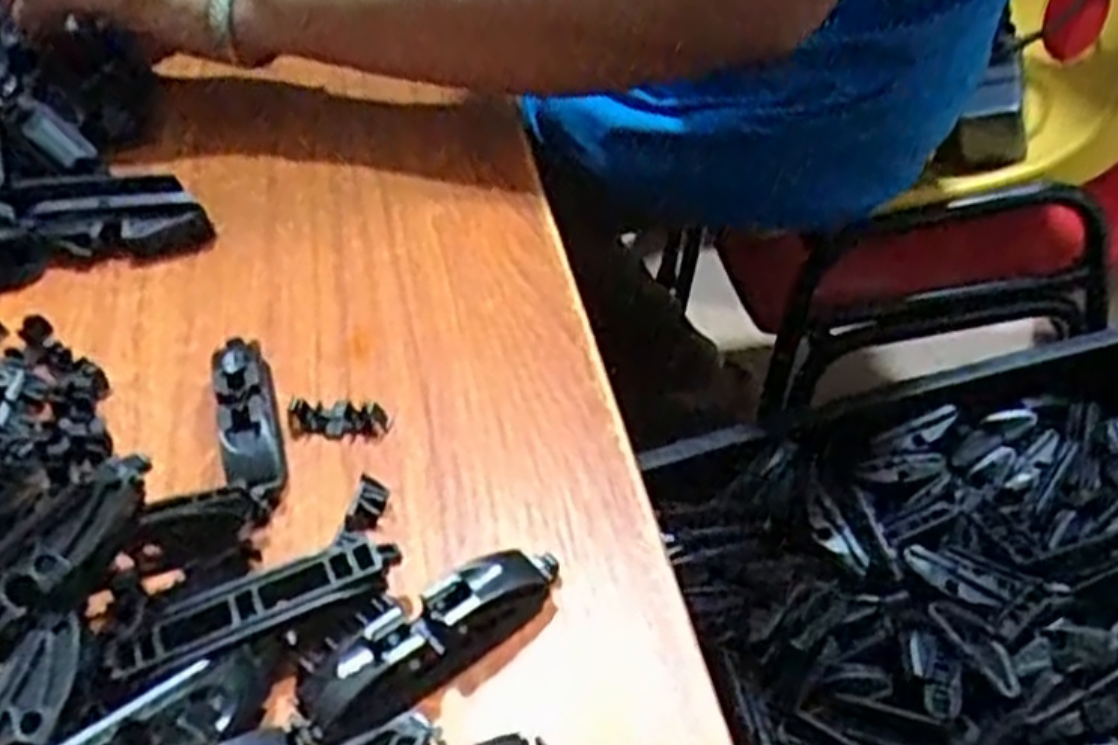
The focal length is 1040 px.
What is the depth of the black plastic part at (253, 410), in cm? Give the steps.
Endpoints: (241, 338), (268, 498)
Physical size: about 5.6 cm
Size in the image = sqrt((268 - 241)^2 + (498 - 338)^2) = 162 px
Distance = focal length * physical size / size in the image = 1040 * 5.6 / 162 = 36.0 cm
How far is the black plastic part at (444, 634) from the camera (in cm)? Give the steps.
Endpoints: (306, 719), (555, 558)
Physical size: about 8.3 cm
Size in the image = sqrt((555 - 306)^2 + (719 - 558)^2) = 297 px
Distance = focal length * physical size / size in the image = 1040 * 8.3 / 297 = 29.1 cm
